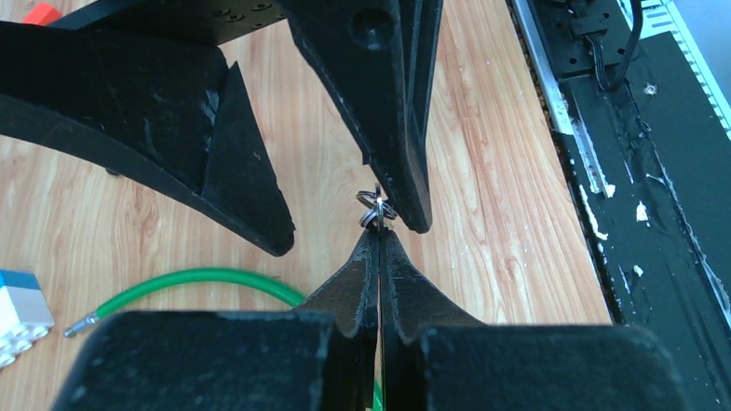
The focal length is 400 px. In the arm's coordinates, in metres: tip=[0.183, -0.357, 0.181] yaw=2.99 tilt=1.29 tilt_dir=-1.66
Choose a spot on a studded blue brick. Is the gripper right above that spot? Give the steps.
Studded blue brick: pixel (6, 278)
Where the gripper would land: (428, 298)
Error right in the picture ≈ -0.350 m
Error up in the picture ≈ 0.017 m
Picture right, in the arm's axes = (cos(yaw), sin(yaw)) = (cos(2.99), sin(2.99)) = (-0.989, 0.151)
Picture up, in the arm's axes = (-sin(yaw), cos(yaw)) = (-0.151, -0.989)
Move = error right × picture right + error up × picture up = -0.350 × (-0.989, 0.151) + 0.017 × (-0.151, -0.989) = (0.344, -0.070) m
Target = tip + move = (0.183, -0.357) + (0.344, -0.070) = (0.527, -0.427) m
Length of the move = √(0.344² + (-0.070)²) = 0.351 m
Lined up (within 0.02 m)? 0.351 ≥ 0.02, so no
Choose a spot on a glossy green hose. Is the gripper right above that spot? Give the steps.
Glossy green hose: pixel (260, 282)
Where the gripper would land: (428, 298)
Error right in the picture ≈ -0.130 m
Error up in the picture ≈ 0.012 m
Picture right, in the arm's axes = (cos(yaw), sin(yaw)) = (cos(2.99), sin(2.99)) = (-0.989, 0.151)
Picture up, in the arm's axes = (-sin(yaw), cos(yaw)) = (-0.151, -0.989)
Move = error right × picture right + error up × picture up = -0.130 × (-0.989, 0.151) + 0.012 × (-0.151, -0.989) = (0.127, -0.031) m
Target = tip + move = (0.183, -0.357) + (0.127, -0.031) = (0.310, -0.388) m
Length of the move = √(0.127² + (-0.031)²) = 0.131 m
Lined up (within 0.02 m)? 0.131 ≥ 0.02, so no
